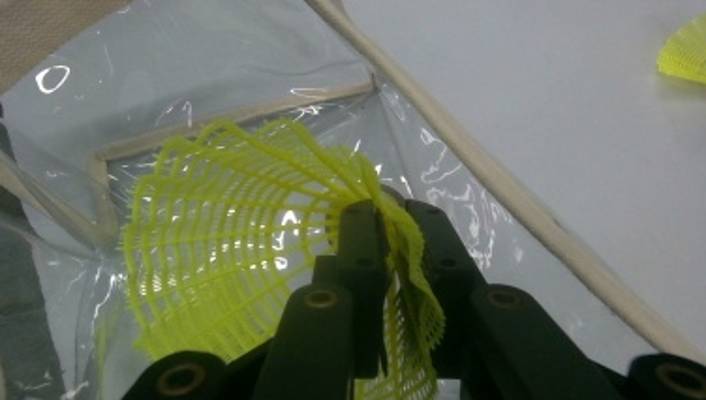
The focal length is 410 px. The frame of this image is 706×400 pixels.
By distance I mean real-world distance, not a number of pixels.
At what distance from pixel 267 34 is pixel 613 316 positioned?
33.6cm

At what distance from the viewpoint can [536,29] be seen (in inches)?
14.07

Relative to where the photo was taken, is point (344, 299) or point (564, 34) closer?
point (344, 299)

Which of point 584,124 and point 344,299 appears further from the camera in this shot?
point 584,124

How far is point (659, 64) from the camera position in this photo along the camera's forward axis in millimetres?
367

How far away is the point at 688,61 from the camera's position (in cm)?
35.5

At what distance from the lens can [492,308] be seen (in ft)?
0.223

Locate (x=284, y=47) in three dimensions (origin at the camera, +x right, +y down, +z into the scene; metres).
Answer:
(-0.052, -0.114, 0.308)

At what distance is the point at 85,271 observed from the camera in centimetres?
25.0

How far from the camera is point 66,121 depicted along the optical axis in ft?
0.861

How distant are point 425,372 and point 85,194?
24.7 cm

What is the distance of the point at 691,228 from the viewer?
334 mm

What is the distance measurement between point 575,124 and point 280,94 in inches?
9.51

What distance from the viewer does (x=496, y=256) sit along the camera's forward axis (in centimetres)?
30.0

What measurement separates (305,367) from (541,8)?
40.2 centimetres

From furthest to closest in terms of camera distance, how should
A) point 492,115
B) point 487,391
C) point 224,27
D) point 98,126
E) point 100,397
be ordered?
point 492,115 → point 224,27 → point 98,126 → point 100,397 → point 487,391

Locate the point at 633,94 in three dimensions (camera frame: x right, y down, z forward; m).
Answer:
(0.245, -0.092, 0.358)

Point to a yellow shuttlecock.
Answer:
[224, 246]
